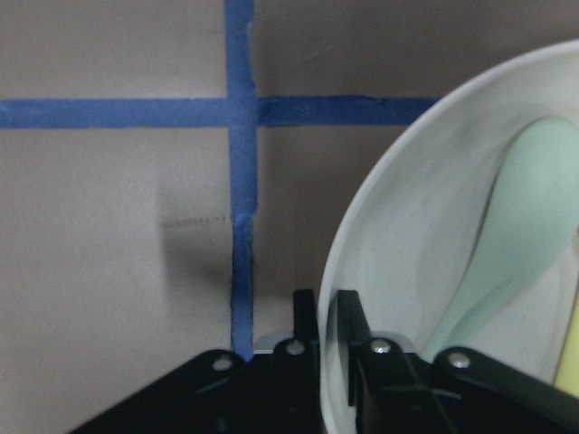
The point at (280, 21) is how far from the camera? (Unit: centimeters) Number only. 14.9
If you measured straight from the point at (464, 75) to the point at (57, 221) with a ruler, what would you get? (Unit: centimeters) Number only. 16.0
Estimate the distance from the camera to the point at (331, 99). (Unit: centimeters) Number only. 15.6
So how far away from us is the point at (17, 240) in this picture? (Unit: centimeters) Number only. 15.3
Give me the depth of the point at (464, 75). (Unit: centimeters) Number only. 16.0
